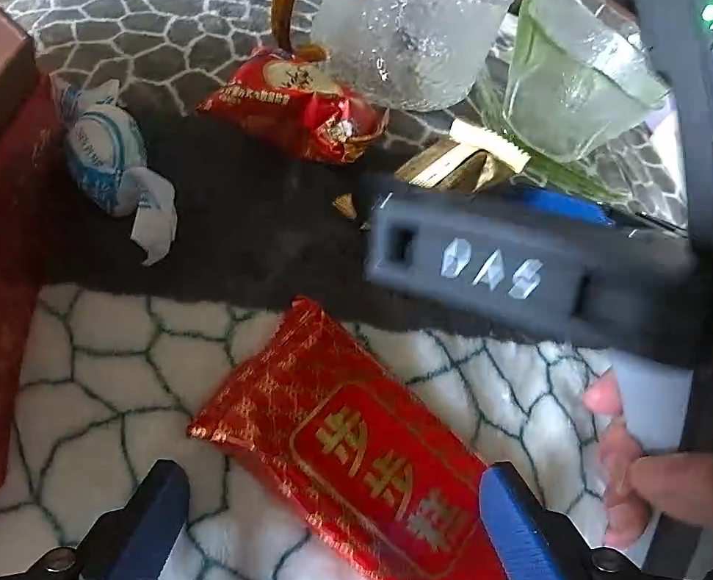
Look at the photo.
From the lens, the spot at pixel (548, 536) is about 7.7 centimeters away.
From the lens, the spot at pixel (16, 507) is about 8.8 centimeters away.
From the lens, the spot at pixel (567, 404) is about 17.0 centimeters away.
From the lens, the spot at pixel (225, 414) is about 11.6 centimeters away.
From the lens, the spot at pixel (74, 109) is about 13.4 centimeters away.
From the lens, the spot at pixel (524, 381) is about 16.8 centimeters away.
